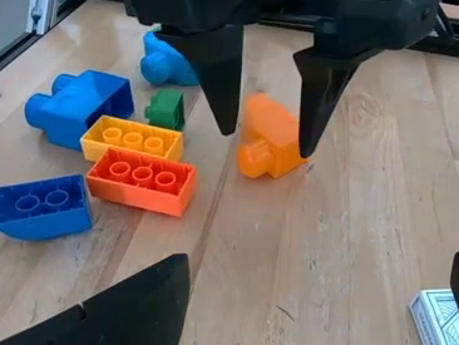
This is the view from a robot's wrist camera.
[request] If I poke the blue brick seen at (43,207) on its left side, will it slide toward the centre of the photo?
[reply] Yes
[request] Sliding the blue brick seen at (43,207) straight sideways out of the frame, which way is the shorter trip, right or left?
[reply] Left
